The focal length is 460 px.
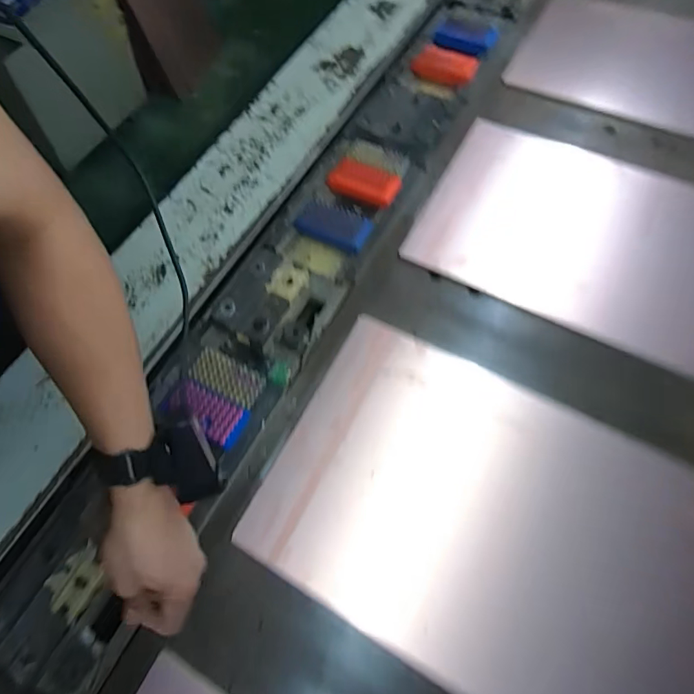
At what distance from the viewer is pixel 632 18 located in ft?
3.52

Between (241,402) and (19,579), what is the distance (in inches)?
13.14

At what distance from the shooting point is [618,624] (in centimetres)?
52.2

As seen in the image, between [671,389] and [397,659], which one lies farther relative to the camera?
[671,389]

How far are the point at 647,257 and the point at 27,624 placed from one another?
996 millimetres

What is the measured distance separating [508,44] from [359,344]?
0.75m

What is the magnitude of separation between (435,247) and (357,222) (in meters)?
0.13

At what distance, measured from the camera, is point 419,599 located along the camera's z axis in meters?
0.54

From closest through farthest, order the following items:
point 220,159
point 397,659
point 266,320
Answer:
point 397,659, point 266,320, point 220,159

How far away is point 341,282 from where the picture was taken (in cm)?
73.8

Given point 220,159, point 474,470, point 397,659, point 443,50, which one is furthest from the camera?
point 443,50

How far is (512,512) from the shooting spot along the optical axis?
589 mm

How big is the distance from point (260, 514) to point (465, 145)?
700 mm

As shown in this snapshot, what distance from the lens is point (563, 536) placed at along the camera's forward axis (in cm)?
57.3

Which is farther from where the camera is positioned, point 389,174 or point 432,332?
point 389,174

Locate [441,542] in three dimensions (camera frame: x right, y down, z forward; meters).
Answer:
(0.103, 0.226, 0.570)

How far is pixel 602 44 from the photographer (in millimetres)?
1093

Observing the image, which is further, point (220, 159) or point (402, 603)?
point (220, 159)

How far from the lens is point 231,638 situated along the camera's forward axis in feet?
1.63

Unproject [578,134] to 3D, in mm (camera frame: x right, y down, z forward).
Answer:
(401, -383, 888)

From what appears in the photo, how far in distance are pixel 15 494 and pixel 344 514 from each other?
390 millimetres

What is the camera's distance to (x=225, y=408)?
59.5cm

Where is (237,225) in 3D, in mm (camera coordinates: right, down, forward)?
(-172, -188, 684)
